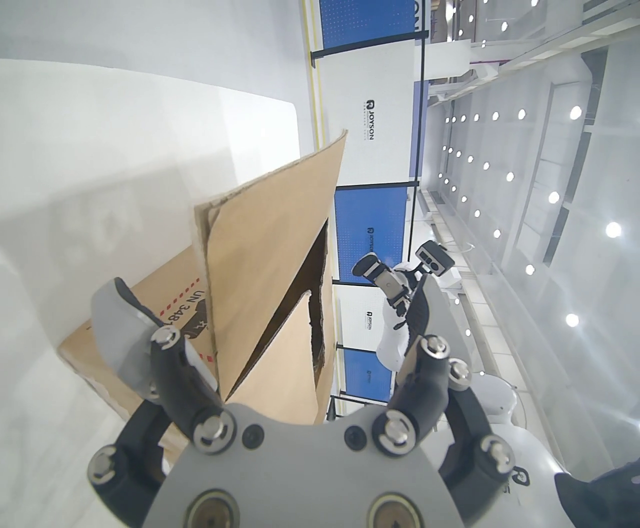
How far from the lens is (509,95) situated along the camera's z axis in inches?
185.78

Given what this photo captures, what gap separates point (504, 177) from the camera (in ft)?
16.726

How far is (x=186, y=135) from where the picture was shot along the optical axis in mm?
292

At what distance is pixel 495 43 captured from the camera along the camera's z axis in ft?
11.817

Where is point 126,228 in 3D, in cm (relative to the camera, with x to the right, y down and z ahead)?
(-17.8, -3.9, 23.1)

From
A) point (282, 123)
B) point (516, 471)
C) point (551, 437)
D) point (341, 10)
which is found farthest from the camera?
point (551, 437)

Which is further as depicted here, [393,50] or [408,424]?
[393,50]

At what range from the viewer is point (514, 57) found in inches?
142.91

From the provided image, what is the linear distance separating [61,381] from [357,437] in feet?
0.837

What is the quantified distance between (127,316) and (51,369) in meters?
0.188

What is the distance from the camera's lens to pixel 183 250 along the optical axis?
305 millimetres

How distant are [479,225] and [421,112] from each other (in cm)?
507.2

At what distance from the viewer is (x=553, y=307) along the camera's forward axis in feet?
13.407

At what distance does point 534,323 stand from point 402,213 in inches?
160.43

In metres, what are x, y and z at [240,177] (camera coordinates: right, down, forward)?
(-0.114, -0.158, 0.414)

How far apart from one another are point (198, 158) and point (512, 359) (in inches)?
262.35

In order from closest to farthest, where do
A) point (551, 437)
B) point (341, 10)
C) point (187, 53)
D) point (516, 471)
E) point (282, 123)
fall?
point (516, 471)
point (282, 123)
point (187, 53)
point (341, 10)
point (551, 437)

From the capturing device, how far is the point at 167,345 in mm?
72

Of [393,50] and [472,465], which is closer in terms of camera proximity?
[472,465]

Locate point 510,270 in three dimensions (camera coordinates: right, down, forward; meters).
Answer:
(4.571, 0.055, 5.152)

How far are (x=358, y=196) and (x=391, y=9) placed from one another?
173.4cm

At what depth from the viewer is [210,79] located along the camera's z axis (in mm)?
1142

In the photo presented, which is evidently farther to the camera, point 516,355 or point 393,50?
point 516,355
